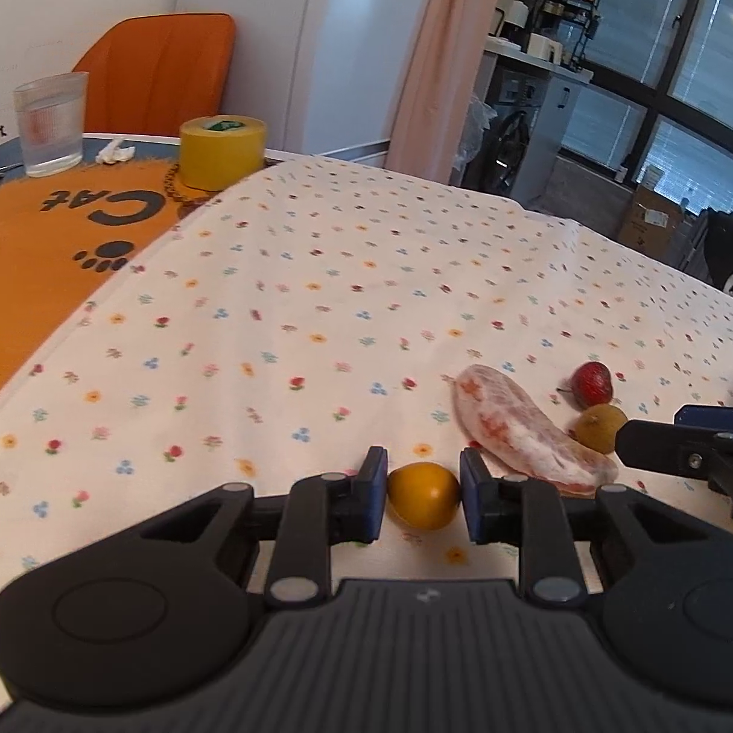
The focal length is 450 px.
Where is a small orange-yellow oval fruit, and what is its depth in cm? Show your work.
Pixel: (423, 495)
Edges: (424, 461), (424, 532)
Size in the image = 532 - 461 = 71 px
Actual size: about 2.3 cm
Distance = focal length * actual size / size in the image = 450 * 2.3 / 71 = 14.6 cm
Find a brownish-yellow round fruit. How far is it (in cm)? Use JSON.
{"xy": [600, 427], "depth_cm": 20.2}
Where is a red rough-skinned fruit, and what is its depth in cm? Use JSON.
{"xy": [592, 383], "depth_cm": 22.6}
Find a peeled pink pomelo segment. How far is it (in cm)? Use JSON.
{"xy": [519, 432], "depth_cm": 18.1}
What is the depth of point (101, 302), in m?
0.195
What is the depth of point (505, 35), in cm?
163.5
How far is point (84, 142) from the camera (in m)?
0.378
